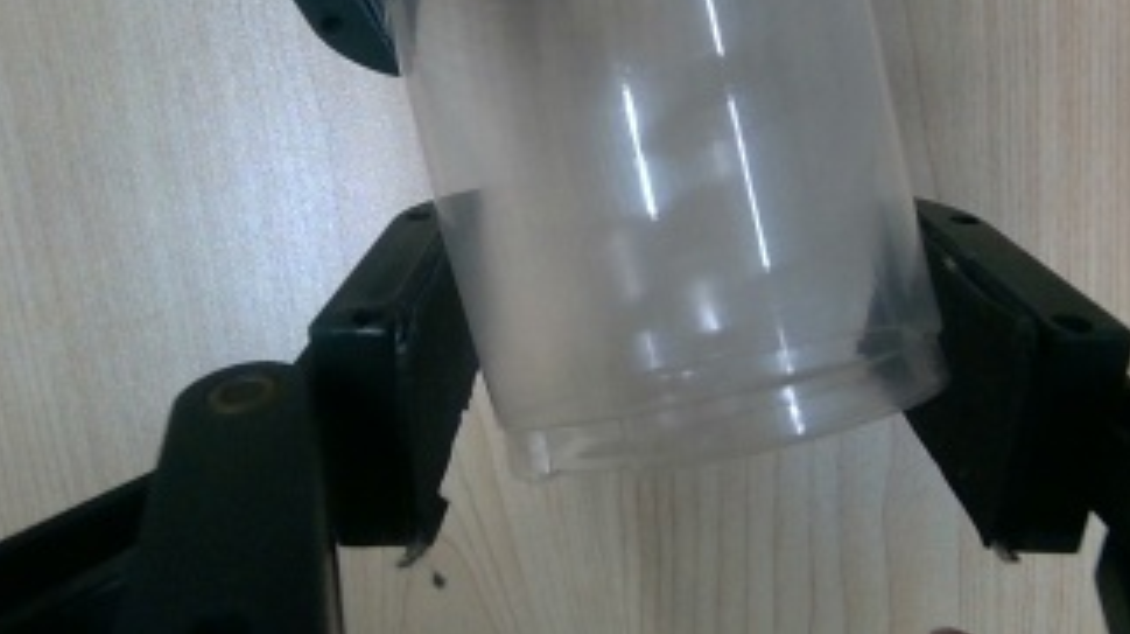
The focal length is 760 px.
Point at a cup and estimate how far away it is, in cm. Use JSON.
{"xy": [669, 148], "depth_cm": 7.3}
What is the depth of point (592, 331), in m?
0.074
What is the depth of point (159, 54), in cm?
15.7
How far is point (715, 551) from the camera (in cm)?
18.7
